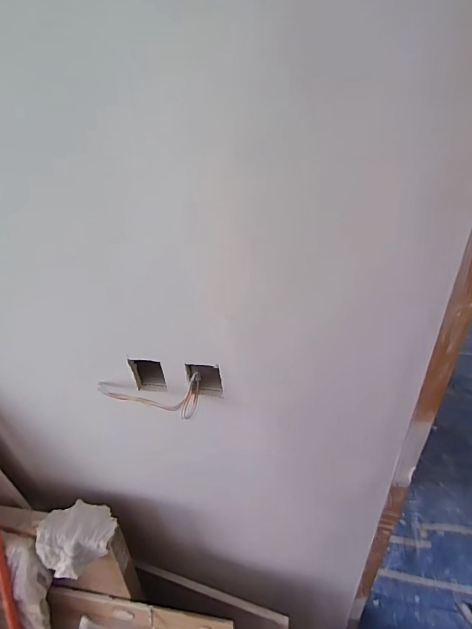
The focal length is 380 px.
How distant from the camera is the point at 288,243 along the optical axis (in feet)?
1.781

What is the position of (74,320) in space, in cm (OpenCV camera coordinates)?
(-35.8, 1.4, 84.8)

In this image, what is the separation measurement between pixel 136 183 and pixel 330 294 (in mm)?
501

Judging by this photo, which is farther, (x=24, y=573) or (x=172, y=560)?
(x=172, y=560)

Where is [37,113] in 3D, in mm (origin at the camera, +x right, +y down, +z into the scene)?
(-370, -375, 713)

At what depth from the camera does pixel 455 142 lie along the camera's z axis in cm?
39.9

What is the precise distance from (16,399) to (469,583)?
1655 mm

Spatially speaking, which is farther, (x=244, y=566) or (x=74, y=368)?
(x=244, y=566)

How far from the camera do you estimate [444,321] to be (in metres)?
0.500

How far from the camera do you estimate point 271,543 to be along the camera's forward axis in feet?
3.390

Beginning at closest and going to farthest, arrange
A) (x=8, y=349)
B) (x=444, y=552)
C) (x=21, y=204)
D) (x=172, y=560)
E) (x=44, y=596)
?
(x=21, y=204) → (x=8, y=349) → (x=44, y=596) → (x=172, y=560) → (x=444, y=552)

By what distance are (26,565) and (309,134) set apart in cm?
104.5

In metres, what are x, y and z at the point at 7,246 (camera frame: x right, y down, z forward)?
(-0.442, -0.131, 0.740)

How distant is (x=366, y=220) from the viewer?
0.500 metres

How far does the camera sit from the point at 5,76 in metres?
0.676

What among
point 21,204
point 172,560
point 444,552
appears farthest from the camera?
point 444,552

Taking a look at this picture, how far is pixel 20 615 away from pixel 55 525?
25.5cm

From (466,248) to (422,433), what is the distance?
13.63 inches

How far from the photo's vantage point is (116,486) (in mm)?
957

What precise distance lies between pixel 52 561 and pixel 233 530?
17.23 inches

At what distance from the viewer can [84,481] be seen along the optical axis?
3.127ft

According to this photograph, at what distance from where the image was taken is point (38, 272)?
79.5cm

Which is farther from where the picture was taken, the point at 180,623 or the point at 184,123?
the point at 180,623
